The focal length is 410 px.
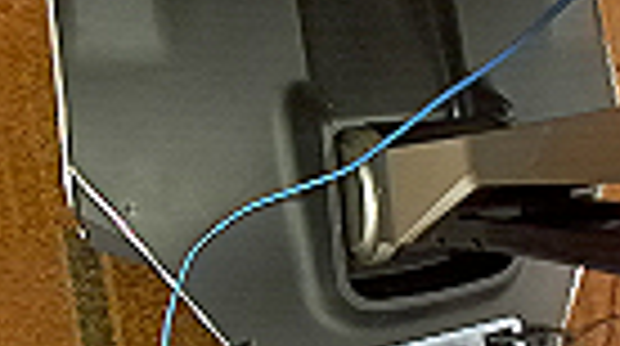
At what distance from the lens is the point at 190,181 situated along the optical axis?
37.0 cm

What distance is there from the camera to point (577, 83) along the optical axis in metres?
0.522

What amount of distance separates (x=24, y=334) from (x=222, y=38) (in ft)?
1.797

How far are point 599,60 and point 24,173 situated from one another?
2.687 feet

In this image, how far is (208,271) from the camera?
36.0cm

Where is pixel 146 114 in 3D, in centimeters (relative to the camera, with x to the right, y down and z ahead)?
(-14.8, -5.3, 37.2)

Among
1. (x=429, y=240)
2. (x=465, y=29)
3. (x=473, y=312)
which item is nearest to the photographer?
(x=429, y=240)

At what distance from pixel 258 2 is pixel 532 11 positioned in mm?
344

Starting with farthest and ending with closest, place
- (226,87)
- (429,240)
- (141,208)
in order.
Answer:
(226,87) → (141,208) → (429,240)

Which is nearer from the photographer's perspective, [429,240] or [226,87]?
[429,240]

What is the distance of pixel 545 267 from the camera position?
1.527ft

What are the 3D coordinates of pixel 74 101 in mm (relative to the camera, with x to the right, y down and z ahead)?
(-205, -62, 360)

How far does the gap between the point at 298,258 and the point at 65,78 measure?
10.20 inches

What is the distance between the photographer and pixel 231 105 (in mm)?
390

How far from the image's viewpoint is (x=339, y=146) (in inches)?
14.28

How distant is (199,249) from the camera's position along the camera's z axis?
14.19 inches

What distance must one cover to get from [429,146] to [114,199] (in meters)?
0.266

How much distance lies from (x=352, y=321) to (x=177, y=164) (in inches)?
8.70

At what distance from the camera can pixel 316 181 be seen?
1.100ft

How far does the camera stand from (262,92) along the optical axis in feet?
1.308

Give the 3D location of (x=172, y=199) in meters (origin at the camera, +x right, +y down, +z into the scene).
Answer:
(-0.122, 0.024, 0.365)

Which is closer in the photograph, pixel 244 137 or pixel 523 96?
pixel 244 137
